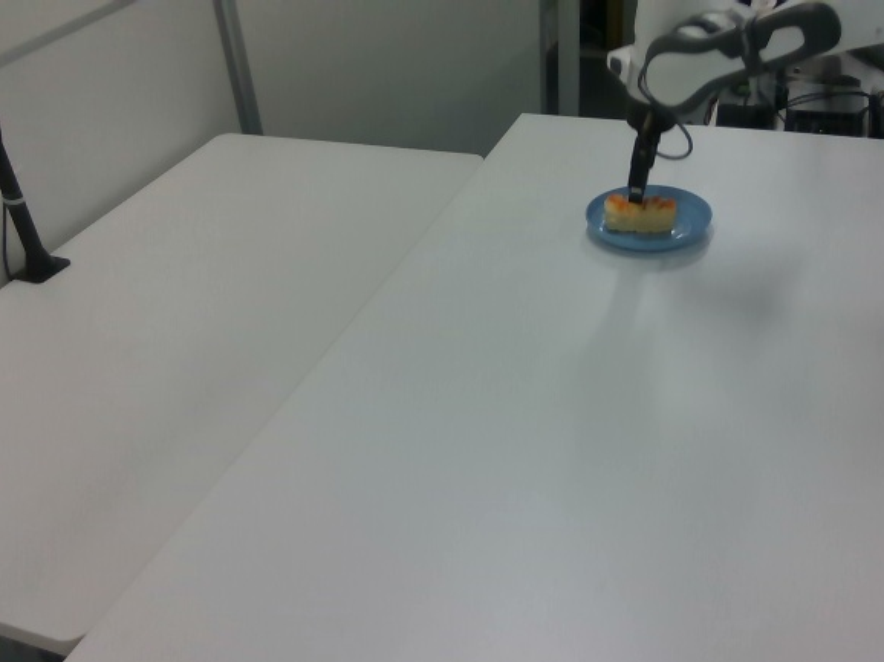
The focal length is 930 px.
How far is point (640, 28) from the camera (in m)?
1.25
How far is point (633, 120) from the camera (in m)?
1.35
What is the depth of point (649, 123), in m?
1.34
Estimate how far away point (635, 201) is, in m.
1.42
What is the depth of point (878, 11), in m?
1.00
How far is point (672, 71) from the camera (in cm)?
114.6
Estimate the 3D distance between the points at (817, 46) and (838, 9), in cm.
4.2
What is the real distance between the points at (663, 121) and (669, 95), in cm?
17.6
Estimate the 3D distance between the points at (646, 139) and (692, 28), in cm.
22.1
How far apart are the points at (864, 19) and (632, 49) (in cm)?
35.2
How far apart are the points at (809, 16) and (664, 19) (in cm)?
23.8
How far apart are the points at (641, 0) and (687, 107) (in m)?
0.17
